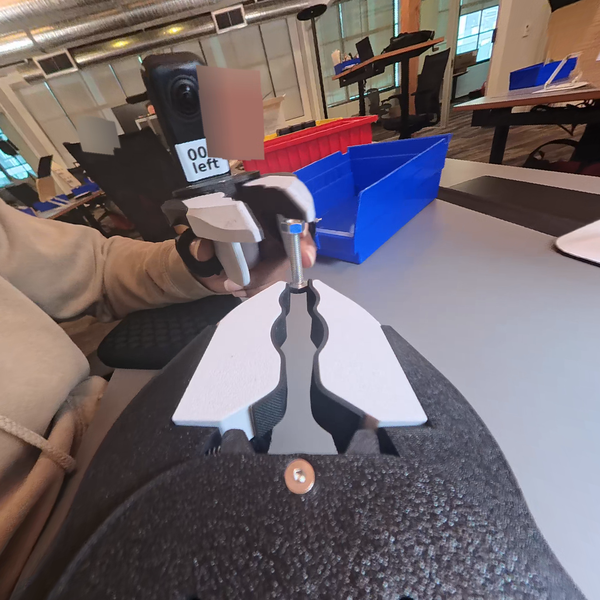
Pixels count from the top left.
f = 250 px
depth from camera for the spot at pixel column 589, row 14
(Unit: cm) 119.6cm.
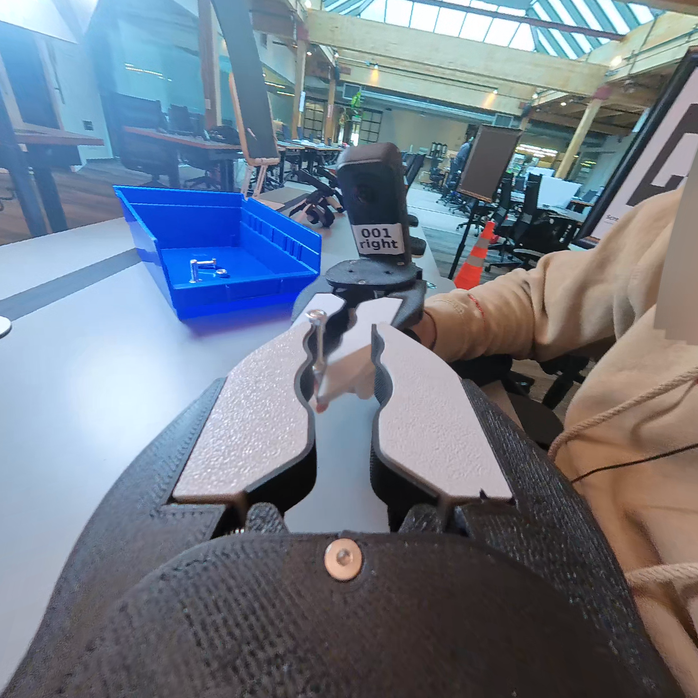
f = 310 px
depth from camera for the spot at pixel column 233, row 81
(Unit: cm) 87.9cm.
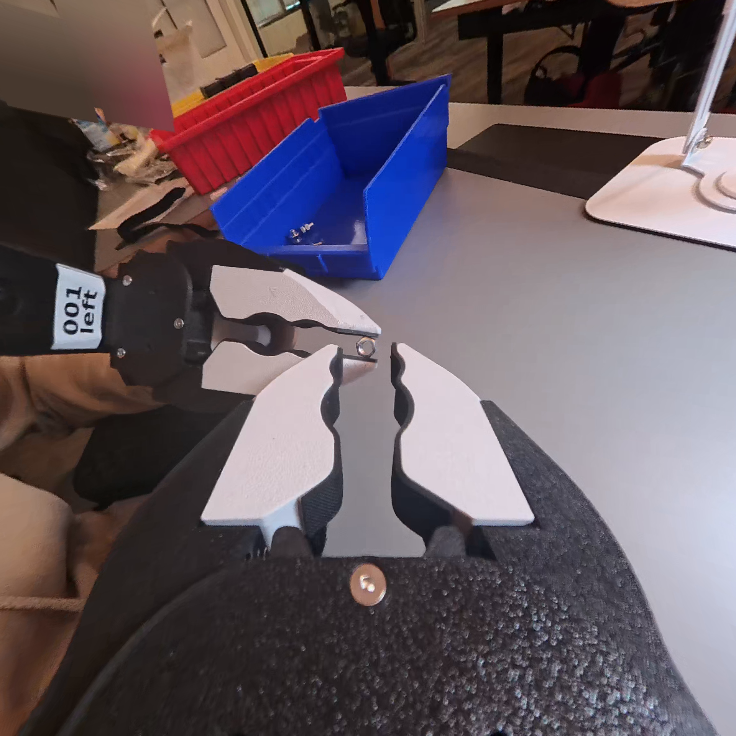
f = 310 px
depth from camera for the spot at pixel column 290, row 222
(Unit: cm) 46.8cm.
